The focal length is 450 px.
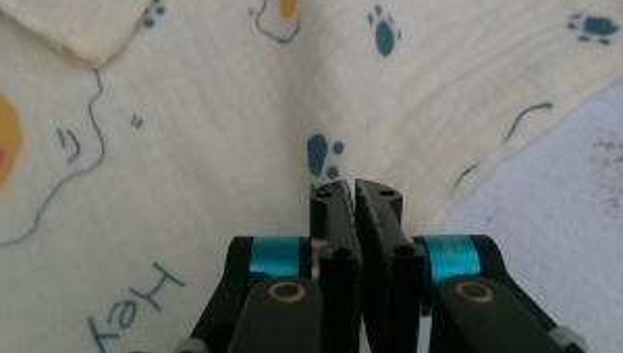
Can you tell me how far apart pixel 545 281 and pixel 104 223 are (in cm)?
11.6

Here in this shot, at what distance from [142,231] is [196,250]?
1.5 cm

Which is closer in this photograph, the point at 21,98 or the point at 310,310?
the point at 310,310

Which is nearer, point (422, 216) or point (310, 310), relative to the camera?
point (310, 310)

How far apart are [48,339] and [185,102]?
0.07 m

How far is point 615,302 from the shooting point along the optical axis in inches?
4.53

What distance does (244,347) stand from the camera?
0.184 ft

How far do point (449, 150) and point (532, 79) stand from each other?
4.0 centimetres

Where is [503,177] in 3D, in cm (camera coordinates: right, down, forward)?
(5.5, 0.0, 12.9)

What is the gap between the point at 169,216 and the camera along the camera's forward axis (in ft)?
0.39

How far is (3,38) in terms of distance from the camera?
141 millimetres

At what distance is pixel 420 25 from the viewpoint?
0.500ft

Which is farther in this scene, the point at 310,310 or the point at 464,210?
the point at 464,210

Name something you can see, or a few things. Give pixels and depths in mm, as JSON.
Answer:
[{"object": "cloth", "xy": [177, 111], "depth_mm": 133}]

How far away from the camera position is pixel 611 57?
0.15m

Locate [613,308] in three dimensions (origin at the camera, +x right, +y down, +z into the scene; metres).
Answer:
(0.078, 0.034, 0.114)

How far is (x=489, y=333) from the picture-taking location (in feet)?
0.20

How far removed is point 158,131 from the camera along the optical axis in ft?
0.42
